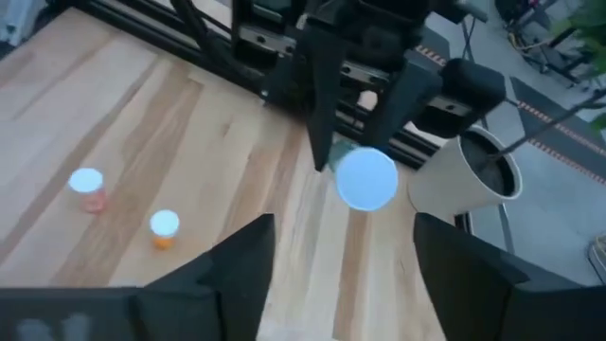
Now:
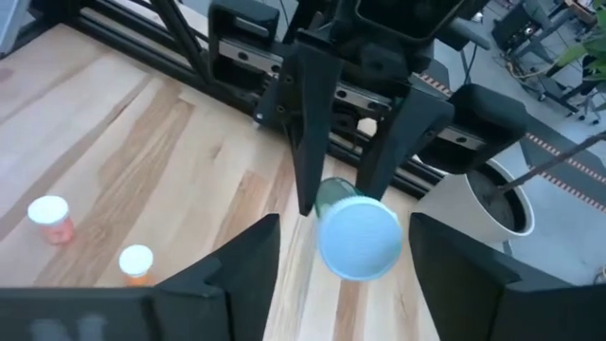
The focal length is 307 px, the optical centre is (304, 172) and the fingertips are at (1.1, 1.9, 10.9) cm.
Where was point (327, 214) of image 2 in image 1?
[340, 164]
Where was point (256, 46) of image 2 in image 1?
[271, 31]
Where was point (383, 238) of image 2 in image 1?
[385, 181]
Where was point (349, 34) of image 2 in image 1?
[352, 18]
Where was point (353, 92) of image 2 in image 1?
[357, 68]
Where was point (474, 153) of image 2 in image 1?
[462, 119]
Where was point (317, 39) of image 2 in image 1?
[325, 23]
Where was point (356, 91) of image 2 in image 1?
[359, 67]
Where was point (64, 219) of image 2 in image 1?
[98, 189]
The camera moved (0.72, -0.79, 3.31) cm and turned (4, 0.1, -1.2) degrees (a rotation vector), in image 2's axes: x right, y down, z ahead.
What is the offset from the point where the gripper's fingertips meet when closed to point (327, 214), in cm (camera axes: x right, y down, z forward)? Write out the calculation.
Match in image 1: (340, 164)
Lens distortion: small
Without the rotation = (340, 164) rotated by (-4, -0.1, 1.2) degrees = (339, 186)
Parallax in y = 186 - 214 = -28 px
Pixels from centre = 186 - 172 = 14 px
Depth = (focal length * move down - pixels from centre * move ahead) / parallax = (307 * (-0.79) - 14 * 3.31) / (-28) = (-242.53 - 46.34) / (-28) = -288.87 / (-28) = 10.3 cm
Right of the camera = (x - centre x) * depth / focal length = (327 - 304) * 10.3 / 307 = 0.8 cm
Down from the camera = (y - centre y) * depth / focal length = (214 - 172) * 10.3 / 307 = 1.4 cm
Offset = (right, down, depth) - fingertips = (0.8, 1.4, 10.3) - (1.1, 1.9, 10.9) = (-0.3, -0.5, -0.6) cm
Would closing now pinch that exact spot? yes
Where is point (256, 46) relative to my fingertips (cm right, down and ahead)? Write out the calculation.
Match in image 1: (271, 31)
Lens distortion: small
Without the rotation = (271, 31) rotated by (-4, -0.1, 1.2) degrees = (274, 56)
Parallax in x = 274 - 256 = 18 px
Pixels from centre = 274 - 304 = -30 px
Depth = (focal length * move right - pixels from centre * move ahead) / parallax = (307 * 0.72 - (-30) * 3.31) / 18 = (221.04 - (-99.3)) / 18 = 320.34 / 18 = 17.8 cm
Right of the camera = (x - centre x) * depth / focal length = (256 - 304) * 17.8 / 307 = -2.8 cm
Down from the camera = (y - centre y) * depth / focal length = (46 - 172) * 17.8 / 307 = -7.3 cm
Offset = (right, down, depth) - fingertips = (-2.8, -7.3, 17.8) - (1.1, 1.9, 10.9) = (-3.9, -9.2, 6.9) cm
Would closing now pinch that exact spot? no
